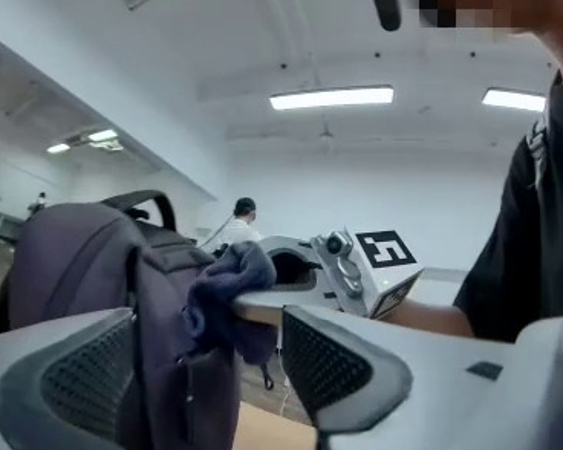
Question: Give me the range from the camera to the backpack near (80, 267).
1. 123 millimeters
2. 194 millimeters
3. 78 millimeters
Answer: 1

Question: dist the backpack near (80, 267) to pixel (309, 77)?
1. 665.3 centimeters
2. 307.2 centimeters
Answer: 2

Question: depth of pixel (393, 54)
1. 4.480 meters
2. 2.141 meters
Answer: 2

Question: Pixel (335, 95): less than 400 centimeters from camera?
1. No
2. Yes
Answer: 2

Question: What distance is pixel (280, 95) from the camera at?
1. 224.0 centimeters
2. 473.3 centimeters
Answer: 1

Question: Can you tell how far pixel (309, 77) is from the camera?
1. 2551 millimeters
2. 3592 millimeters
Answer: 1

